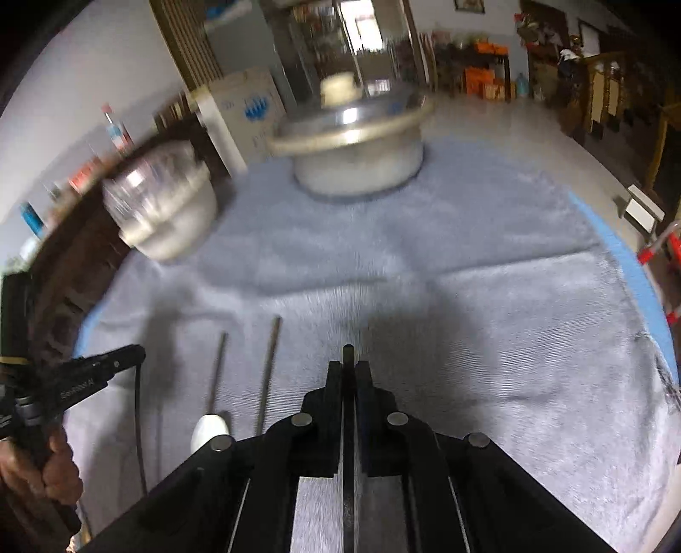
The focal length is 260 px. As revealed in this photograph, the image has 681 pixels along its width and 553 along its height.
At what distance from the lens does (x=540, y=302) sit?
15.9cm

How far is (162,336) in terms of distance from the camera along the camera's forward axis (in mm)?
239

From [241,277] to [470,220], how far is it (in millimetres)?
238

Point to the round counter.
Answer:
(629, 264)

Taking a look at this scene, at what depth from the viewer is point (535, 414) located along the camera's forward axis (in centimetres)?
11.8

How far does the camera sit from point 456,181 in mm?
269

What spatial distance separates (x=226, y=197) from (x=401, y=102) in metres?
0.329

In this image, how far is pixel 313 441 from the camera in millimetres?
73

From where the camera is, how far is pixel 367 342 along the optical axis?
180 mm

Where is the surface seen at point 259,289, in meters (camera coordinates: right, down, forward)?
(-0.080, -0.010, 0.238)

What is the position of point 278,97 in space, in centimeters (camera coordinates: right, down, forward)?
(-60.6, -183.5, 178.3)

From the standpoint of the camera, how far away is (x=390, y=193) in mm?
279

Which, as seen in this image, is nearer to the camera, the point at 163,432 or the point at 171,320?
the point at 163,432

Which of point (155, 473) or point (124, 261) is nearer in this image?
point (155, 473)

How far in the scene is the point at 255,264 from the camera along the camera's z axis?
0.860ft

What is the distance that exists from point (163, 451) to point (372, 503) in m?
0.180

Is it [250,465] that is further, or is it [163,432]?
[163,432]

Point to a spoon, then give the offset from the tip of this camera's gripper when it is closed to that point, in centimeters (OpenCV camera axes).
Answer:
[212, 408], offset (-10.6, 4.9, 4.6)

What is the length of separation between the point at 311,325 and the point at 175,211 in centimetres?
25.9

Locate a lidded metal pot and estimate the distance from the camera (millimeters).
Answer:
[357, 144], 225 millimeters
